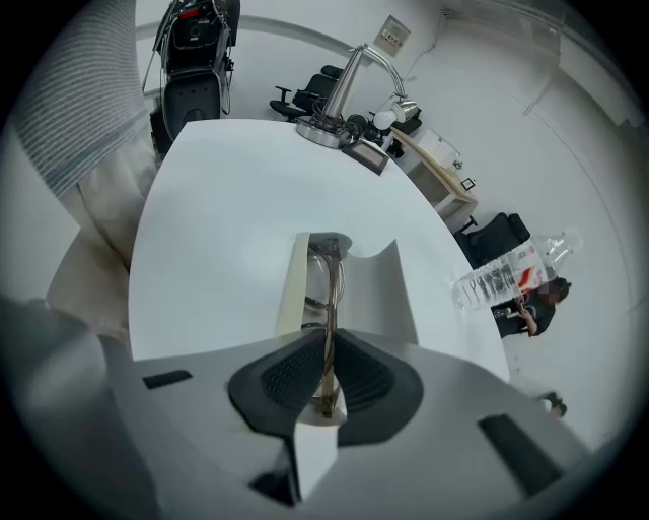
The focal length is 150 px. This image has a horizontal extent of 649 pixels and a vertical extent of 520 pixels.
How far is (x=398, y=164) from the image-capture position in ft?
7.340

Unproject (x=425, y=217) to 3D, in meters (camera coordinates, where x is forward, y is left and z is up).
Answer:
(0.325, -0.226, 0.090)

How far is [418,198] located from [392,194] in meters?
0.115

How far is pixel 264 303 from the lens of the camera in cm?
12.0

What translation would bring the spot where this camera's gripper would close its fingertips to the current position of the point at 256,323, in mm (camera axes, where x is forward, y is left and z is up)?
(3, 53, -2)

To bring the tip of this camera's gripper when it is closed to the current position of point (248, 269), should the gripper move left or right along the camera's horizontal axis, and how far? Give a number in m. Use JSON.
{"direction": "left", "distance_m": 0.067}

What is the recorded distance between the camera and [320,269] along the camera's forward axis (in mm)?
153

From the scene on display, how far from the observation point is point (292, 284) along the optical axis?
0.124 m

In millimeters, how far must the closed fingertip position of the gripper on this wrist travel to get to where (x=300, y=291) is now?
32

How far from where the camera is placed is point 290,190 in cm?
19.9

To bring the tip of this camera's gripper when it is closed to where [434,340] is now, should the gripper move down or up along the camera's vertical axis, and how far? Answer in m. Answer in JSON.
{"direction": "down", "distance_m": 0.065}

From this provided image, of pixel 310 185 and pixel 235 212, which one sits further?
pixel 310 185

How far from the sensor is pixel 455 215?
66.36 inches

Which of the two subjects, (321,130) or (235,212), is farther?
(321,130)

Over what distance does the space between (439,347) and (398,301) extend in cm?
13.2

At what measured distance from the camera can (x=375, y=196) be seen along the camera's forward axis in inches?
10.89

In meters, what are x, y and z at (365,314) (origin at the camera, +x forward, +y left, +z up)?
(0.147, -0.036, -0.060)

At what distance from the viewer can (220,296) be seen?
0.107 meters

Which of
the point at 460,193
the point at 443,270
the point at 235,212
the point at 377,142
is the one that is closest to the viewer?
the point at 235,212

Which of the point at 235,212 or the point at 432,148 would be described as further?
the point at 432,148

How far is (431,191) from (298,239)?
2.559 metres

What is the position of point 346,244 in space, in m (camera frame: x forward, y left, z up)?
(0.162, -0.017, 0.012)

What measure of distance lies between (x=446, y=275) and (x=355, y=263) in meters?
0.210

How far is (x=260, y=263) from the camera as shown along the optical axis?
5.31 inches

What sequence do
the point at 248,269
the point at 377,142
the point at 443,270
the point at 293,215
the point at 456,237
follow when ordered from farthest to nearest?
the point at 377,142 > the point at 456,237 > the point at 443,270 > the point at 293,215 > the point at 248,269

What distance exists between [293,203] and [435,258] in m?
0.270

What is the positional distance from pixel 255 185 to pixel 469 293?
370 millimetres
